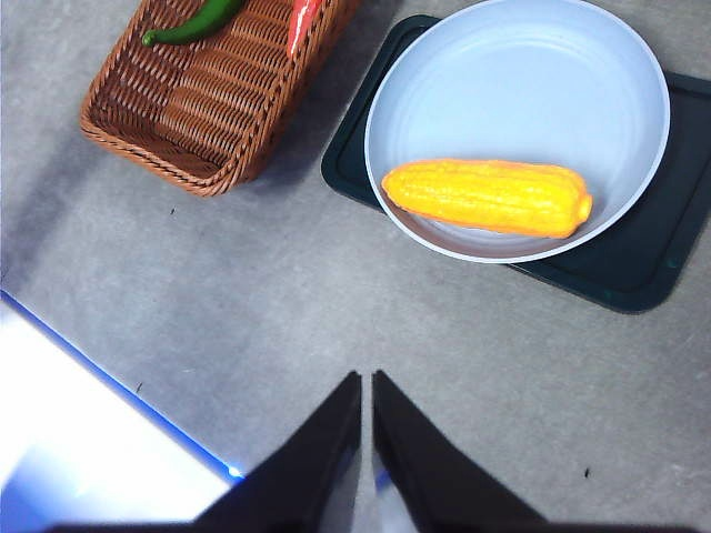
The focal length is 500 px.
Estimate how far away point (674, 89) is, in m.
0.333
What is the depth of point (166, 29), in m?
0.453
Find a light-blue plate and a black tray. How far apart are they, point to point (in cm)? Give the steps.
Light-blue plate: at (551, 82), depth: about 35.9 cm
Black tray: at (626, 269), depth: about 31.5 cm
Difference across the image: about 13.6 cm
Depth difference = 35.9 - 31.5 = 4.4 cm
Straight-line distance = sqrt(difference across the image^2 + depth difference^2) = sqrt(13.6^2 + 4.4^2) = 14.3 cm
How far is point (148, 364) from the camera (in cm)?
42.5
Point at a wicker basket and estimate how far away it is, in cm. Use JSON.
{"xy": [198, 111], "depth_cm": 46.2}
